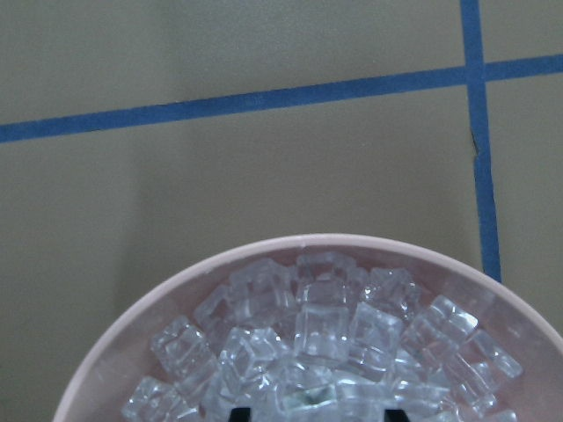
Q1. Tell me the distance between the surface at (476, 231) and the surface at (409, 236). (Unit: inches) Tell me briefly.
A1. Between the surface at (476, 231) and the surface at (409, 236), the distance is 1.5 inches.

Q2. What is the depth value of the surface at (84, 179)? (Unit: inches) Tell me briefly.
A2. The depth of the surface at (84, 179) is 9.0 inches.

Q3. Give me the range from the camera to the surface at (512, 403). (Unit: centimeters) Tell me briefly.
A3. The surface at (512, 403) sits 17.9 centimeters from the camera.

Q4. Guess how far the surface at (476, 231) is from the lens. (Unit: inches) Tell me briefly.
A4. The z-distance from the camera to the surface at (476, 231) is 8.9 inches.

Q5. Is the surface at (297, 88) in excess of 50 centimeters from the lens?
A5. no

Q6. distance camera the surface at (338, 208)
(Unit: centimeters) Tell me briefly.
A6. The surface at (338, 208) appears at a camera distance of 22.8 centimeters.

